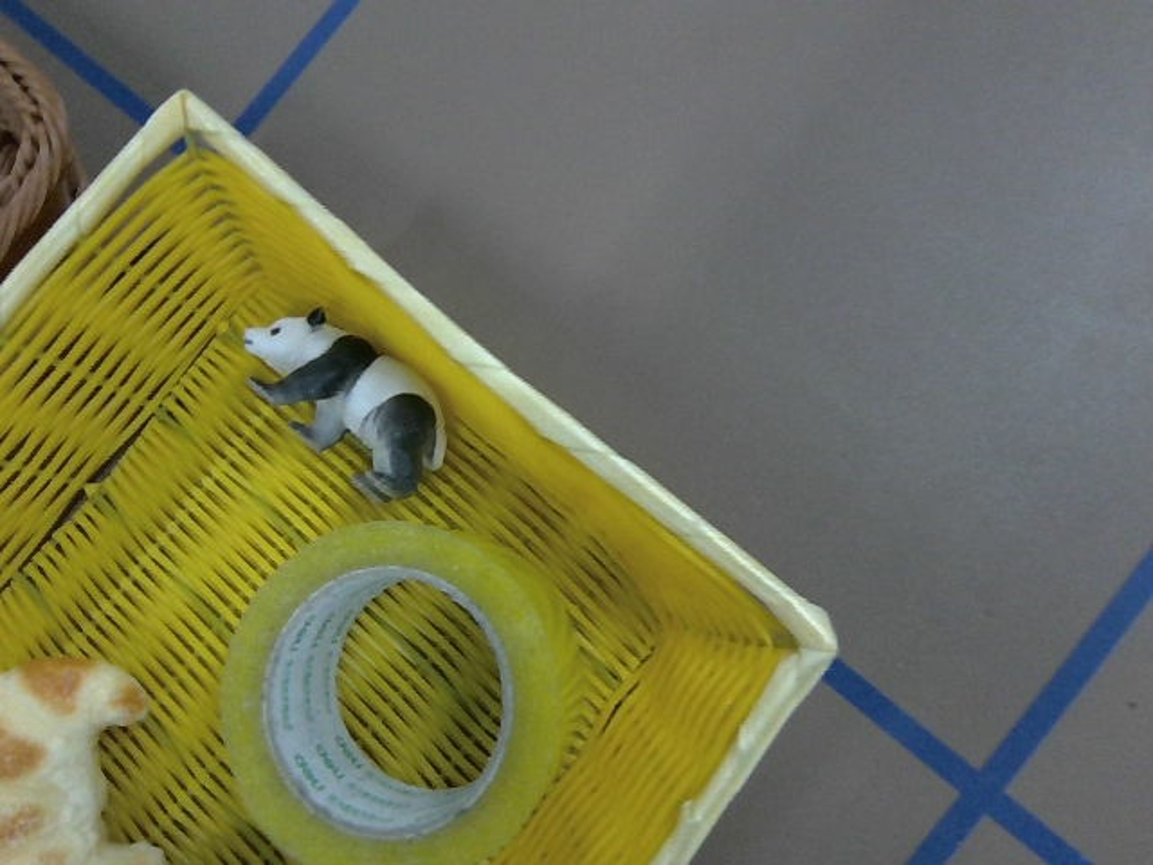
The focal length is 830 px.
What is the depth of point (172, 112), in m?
0.266
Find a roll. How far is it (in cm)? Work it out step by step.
Location: (314, 792)
Edge pixels: (222, 693), (570, 693)
Size in pixels = 570 − 222 = 348 px
True size ≈ 11.4 cm
Depth = focal length × true size / size in pixels = 830 × 11.4 / 348 = 27.2 cm
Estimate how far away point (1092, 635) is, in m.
0.277
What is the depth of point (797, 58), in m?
0.318
